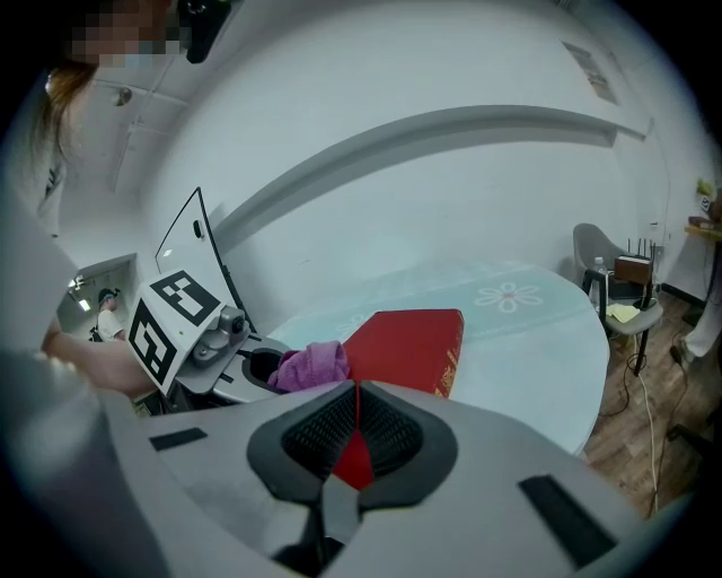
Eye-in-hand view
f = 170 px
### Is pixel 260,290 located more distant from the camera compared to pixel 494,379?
yes

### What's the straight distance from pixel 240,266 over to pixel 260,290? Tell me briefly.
roughly 24.5cm

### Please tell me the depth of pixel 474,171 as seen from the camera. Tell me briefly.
It's about 66.7cm away.

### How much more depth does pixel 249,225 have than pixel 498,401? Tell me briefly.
Pixel 249,225 is farther by 87.6cm.

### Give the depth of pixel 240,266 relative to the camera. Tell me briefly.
Depth: 114.8cm.

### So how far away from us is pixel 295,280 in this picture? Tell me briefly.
109.4cm.

